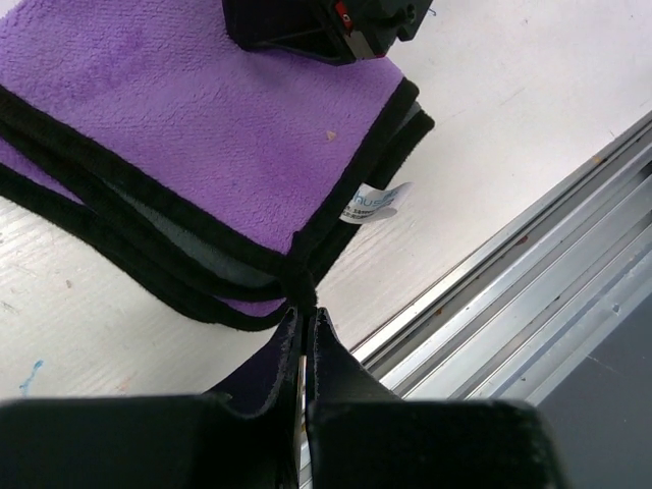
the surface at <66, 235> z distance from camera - 16.9 cm
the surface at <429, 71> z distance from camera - 21.7 cm
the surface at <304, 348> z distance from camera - 10.3 cm
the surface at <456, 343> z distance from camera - 23.4 cm
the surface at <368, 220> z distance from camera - 19.8 cm
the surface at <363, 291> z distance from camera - 21.4 cm
